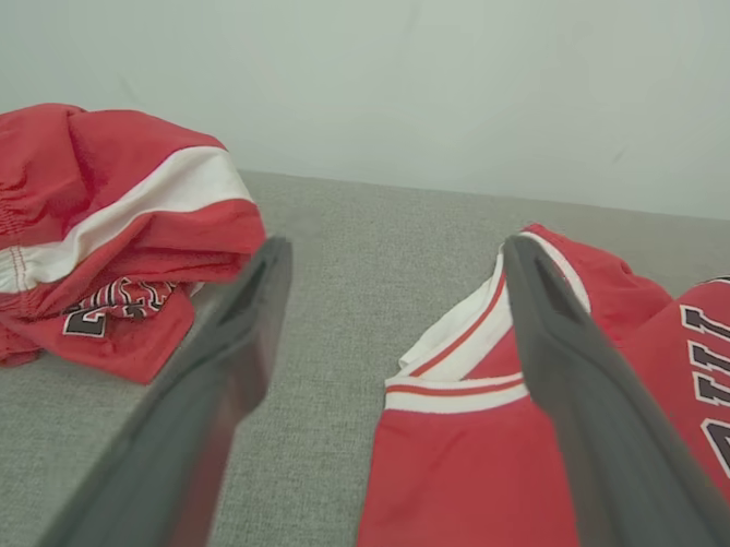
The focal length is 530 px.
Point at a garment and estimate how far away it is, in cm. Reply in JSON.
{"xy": [68, 212], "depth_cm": 24.8}
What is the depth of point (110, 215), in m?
0.251
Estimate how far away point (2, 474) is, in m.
0.205
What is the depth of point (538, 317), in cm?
9.1
